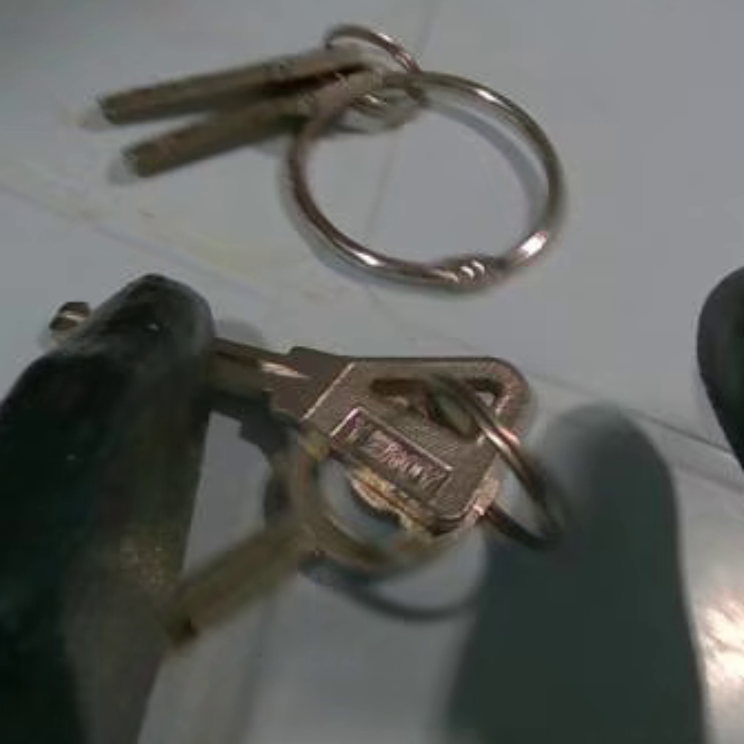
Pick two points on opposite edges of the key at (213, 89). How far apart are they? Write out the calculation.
Physical size ≈ 4.1 cm
Edge pixels: (103, 114), (363, 57)
Apparent size = sqrt((363 - 103)^2 + (114 - 57)^2) = 266 px
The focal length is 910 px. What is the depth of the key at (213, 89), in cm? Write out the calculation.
Depth = focal length * physical size / apparent size = 910 * 4.1 / 266 = 14.0 cm
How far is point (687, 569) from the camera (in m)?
0.106
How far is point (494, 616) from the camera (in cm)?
9.9
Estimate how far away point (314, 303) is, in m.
0.120
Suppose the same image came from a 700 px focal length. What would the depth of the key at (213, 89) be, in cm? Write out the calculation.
Depth = focal length * physical size / apparent size = 700 * 4.1 / 266 = 10.8 cm
